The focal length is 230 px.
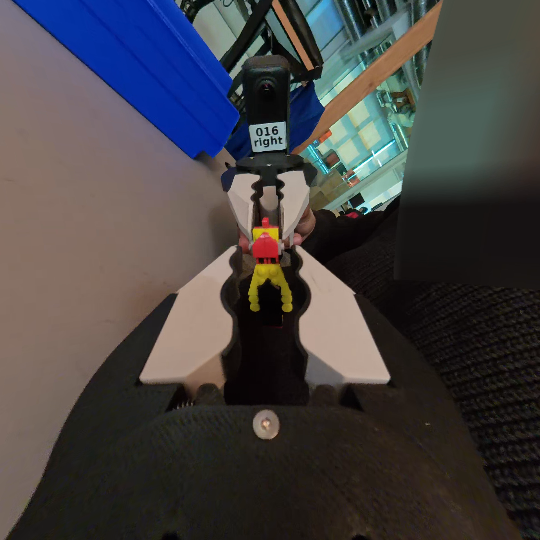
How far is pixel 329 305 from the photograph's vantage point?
0.290 feet

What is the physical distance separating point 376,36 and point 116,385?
5.192 meters

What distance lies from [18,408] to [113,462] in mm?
100

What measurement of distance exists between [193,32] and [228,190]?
1.338 ft

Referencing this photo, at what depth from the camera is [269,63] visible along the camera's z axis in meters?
0.200

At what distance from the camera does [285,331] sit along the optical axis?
220 millimetres

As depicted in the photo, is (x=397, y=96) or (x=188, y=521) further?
(x=397, y=96)

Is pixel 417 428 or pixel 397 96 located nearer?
pixel 417 428

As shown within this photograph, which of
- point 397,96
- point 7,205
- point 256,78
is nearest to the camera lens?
point 7,205

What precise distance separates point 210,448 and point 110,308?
0.464ft

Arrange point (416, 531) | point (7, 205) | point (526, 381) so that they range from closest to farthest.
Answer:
point (416, 531) → point (526, 381) → point (7, 205)

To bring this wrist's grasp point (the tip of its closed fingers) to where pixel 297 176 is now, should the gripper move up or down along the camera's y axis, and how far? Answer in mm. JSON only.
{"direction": "up", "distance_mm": 72}

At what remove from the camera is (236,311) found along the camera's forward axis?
0.799 ft

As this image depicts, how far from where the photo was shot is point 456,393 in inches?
4.89

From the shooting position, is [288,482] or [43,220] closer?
[288,482]

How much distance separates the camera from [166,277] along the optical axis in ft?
0.660

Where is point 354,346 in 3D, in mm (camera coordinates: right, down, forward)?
(27, 25, 72)

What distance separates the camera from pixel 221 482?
42mm

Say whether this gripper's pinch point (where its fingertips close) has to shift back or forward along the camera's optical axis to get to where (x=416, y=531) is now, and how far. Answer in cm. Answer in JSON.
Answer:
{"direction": "back", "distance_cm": 11.5}

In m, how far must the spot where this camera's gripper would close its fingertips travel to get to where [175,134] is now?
0.290

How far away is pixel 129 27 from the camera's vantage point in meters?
0.243

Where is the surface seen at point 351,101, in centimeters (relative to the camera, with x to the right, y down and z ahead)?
(81.8, -169.3, 227.5)

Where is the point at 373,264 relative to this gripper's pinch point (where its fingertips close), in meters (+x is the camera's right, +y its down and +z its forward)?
(0.106, 0.009, 0.081)

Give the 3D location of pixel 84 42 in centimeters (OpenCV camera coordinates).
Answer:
(-20.5, -25.1, 25.0)

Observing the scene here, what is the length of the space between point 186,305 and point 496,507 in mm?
93

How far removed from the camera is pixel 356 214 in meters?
4.113

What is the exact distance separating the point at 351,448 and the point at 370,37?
5.546 m
